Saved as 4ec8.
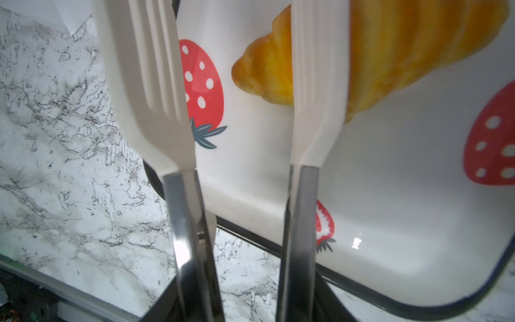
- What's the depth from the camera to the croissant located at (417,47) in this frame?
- 8.7 cm
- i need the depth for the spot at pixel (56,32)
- 19.0 cm
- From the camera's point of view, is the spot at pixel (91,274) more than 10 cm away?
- yes
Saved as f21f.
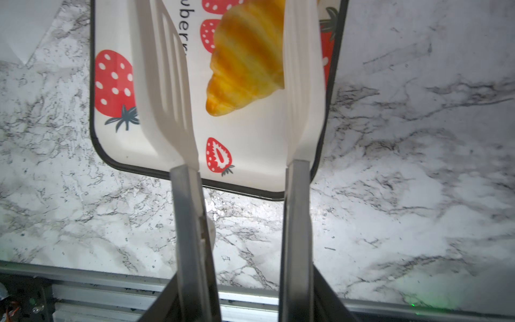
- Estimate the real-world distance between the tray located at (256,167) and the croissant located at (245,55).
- 10.5 cm
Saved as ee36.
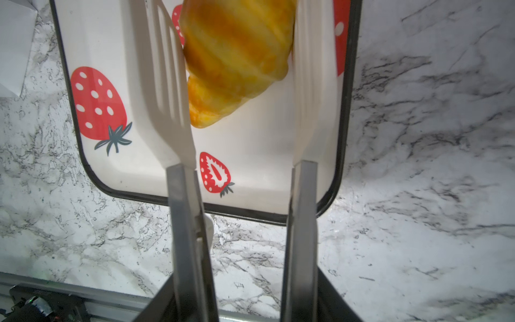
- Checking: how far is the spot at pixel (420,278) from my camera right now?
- 14.3 cm
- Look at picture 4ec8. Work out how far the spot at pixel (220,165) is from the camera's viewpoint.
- 15.9 cm
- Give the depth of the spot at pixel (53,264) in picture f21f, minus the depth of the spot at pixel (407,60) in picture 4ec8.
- 18.6 cm
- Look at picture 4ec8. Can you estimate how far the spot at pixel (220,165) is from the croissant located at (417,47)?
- 14.2 cm
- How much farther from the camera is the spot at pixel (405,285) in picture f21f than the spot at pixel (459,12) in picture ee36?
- 8.5 cm
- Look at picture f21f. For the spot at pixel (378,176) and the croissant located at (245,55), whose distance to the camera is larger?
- the spot at pixel (378,176)
